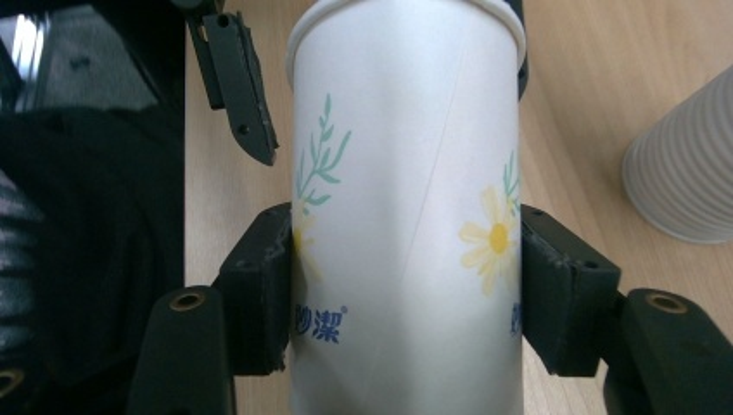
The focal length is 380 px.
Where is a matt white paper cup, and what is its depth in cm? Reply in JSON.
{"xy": [403, 64], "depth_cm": 7.2}
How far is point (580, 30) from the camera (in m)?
0.254
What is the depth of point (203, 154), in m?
0.234
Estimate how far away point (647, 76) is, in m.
0.240
